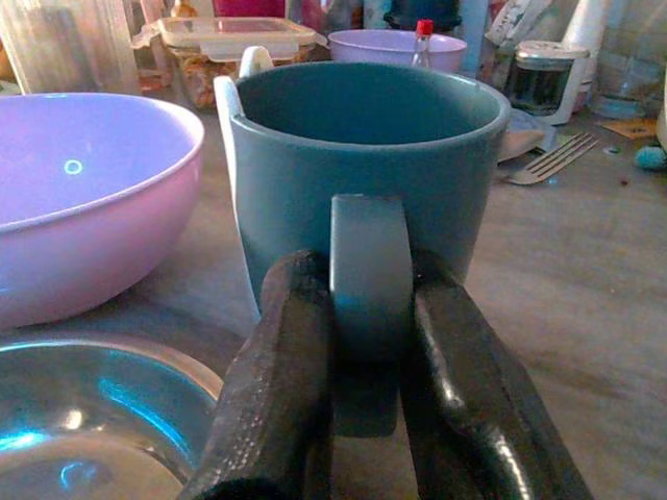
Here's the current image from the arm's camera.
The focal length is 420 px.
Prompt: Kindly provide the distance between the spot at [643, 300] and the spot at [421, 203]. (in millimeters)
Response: Roughly 201 millimeters

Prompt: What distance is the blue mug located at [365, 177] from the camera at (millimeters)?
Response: Roughly 85 millimeters

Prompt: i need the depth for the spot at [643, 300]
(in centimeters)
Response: Roughly 22 centimeters

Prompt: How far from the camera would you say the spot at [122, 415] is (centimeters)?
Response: Roughly 14 centimeters

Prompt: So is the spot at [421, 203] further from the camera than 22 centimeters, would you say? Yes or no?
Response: No

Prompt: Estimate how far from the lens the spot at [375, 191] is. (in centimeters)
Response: Roughly 9 centimeters

